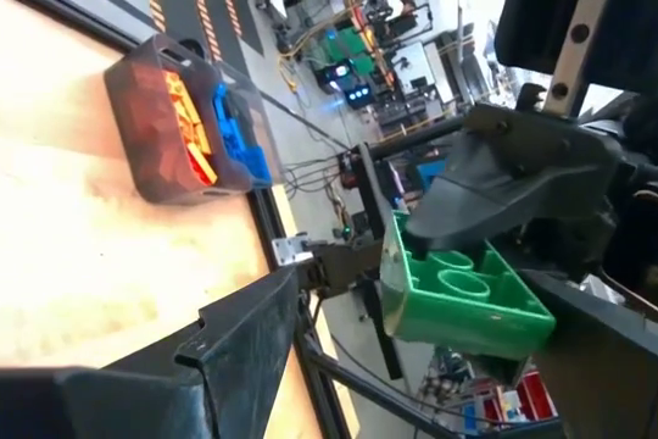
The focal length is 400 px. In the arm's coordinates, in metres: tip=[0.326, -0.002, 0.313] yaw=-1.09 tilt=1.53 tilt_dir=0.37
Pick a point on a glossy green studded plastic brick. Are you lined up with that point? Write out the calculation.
Glossy green studded plastic brick: pixel (463, 293)
Going straight down, the gripper lands at: (403, 293)
Offset right in the image ≈ -0.008 m, ignoring height (the point only appears right of the landing spot because of the viewpoint)
Offset up in the image ≈ -0.017 m
Image right, in the arm's axes = (cos(yaw), sin(yaw)) = (cos(-1.09), sin(-1.09)) = (0.462, -0.887)
Image up, in the arm's axes = (-sin(yaw), cos(yaw)) = (0.887, 0.462)
Move = offset right × image right + offset up × image up = -0.008 × (0.462, -0.887) + (-0.017) × (0.887, 0.462) = (-0.019, -0.001) m
New position = tip + move = (0.326, -0.002) + (-0.019, -0.001) = (0.307, -0.003) m
Length of the move = √((-0.019)² + (-0.001)²) = 0.019 m
Lined up (within 0.02 m)? 0.019 < 0.02, so yes
